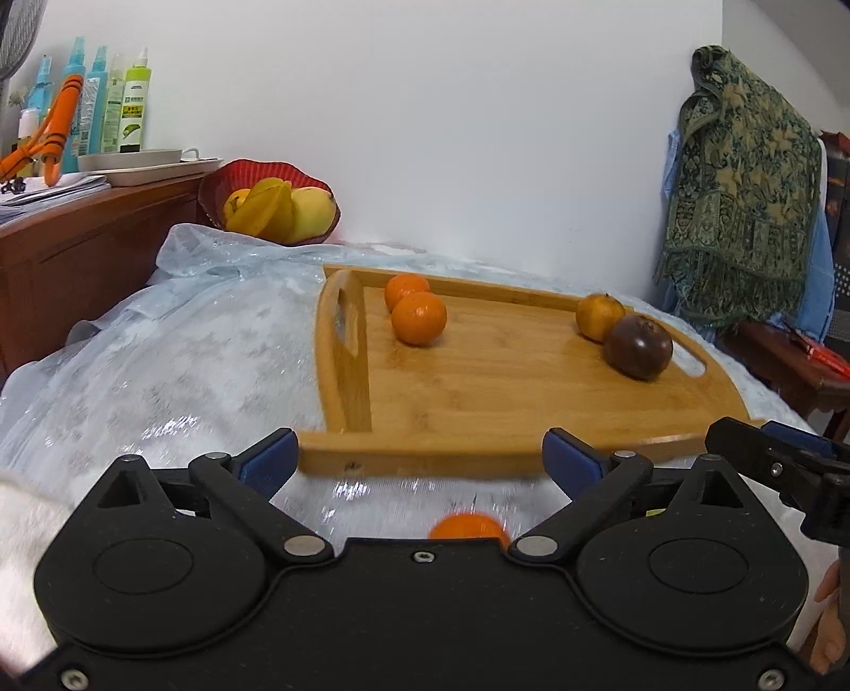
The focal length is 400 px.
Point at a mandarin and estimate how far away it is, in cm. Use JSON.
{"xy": [417, 320], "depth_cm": 28.8}
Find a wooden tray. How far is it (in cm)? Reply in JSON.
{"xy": [470, 404], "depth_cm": 24.9}
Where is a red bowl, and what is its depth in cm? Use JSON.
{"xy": [240, 174], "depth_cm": 54.7}
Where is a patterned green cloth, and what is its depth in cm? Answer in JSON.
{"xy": [748, 180], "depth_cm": 62.8}
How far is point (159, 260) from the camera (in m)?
0.360
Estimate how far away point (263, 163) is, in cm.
58.9
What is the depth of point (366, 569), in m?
0.056
